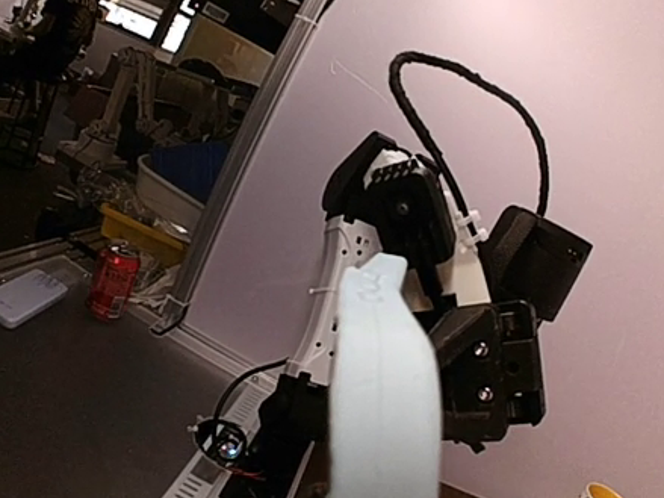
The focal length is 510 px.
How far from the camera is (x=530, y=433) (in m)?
0.763

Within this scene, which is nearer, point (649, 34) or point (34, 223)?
point (649, 34)

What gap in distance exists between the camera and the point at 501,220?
346 mm

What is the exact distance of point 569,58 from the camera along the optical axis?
0.655 m

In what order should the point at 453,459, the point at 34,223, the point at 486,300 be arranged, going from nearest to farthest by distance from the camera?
the point at 486,300 < the point at 453,459 < the point at 34,223

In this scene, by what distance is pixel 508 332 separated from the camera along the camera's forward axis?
0.796 feet

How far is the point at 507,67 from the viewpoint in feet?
2.209

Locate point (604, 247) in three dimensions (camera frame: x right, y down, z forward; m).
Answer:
(0.406, 0.000, 0.694)

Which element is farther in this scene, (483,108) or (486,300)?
(483,108)

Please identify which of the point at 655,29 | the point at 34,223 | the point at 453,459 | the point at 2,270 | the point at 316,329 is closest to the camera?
the point at 316,329

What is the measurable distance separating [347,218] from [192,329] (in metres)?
0.381

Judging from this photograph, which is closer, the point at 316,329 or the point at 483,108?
the point at 316,329

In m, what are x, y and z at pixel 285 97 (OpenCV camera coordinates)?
(-0.071, -0.222, 0.735)

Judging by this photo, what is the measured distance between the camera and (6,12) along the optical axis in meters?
3.162

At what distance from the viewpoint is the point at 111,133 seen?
1.254 metres

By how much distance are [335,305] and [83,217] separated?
0.651 m

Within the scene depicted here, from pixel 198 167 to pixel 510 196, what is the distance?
0.611m

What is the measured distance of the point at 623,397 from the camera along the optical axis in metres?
0.727

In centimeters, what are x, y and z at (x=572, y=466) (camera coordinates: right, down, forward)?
(40.6, 37.9, 76.0)

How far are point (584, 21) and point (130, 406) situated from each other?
2.680ft

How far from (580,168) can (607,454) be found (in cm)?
49.2

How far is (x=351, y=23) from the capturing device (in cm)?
69.9

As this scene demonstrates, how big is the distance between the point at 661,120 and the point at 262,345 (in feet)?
2.353
